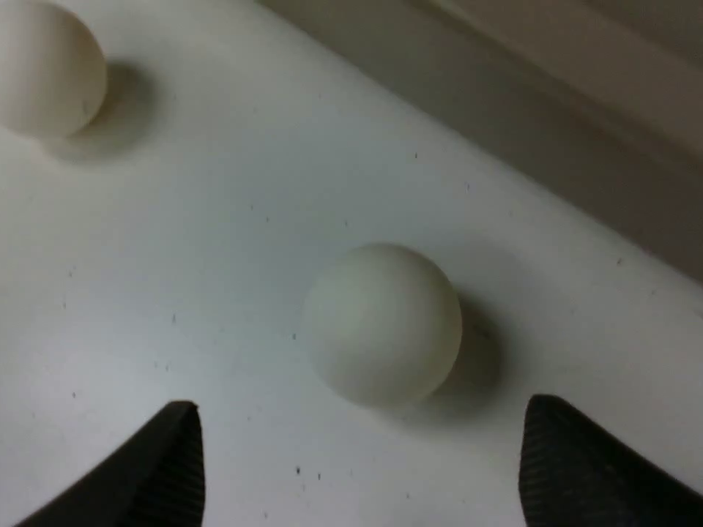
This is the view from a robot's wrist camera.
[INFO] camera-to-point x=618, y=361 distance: 18 centimetres
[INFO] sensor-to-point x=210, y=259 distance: 21 centimetres
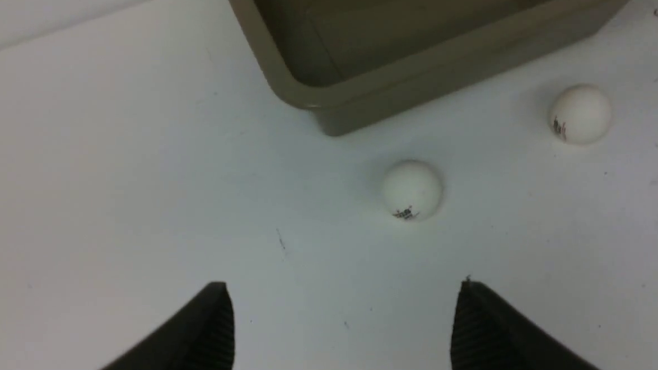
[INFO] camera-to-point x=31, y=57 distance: 44 centimetres
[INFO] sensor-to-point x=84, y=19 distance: 45 centimetres
